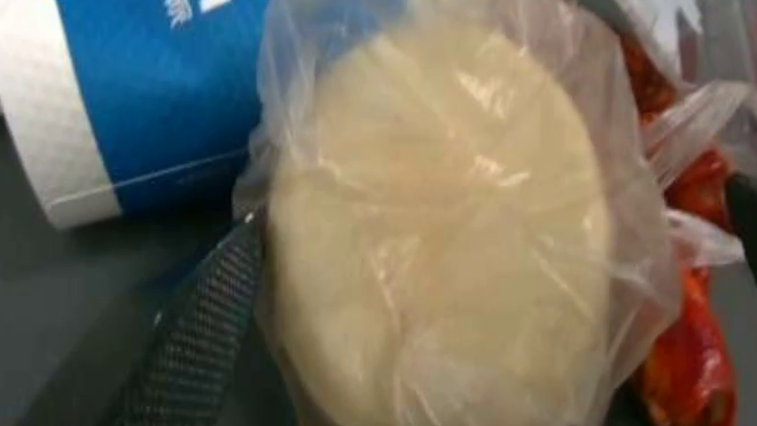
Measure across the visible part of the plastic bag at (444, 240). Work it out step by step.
Actual size ≈ 8.3 cm
Edges: (270, 291), (654, 181)
Apparent size = √((654 − 270)² + (291 − 181)²) = 399 px
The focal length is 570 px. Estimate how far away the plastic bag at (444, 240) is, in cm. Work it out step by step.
Distance = focal length × actual size ÷ apparent size = 570 × 8.3 ÷ 399 = 11.9 cm
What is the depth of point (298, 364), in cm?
11.7
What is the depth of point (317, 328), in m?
0.114
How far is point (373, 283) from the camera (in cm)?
11.2
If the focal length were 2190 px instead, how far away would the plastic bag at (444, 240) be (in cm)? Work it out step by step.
Distance = focal length × actual size ÷ apparent size = 2190 × 8.3 ÷ 399 = 45.6 cm
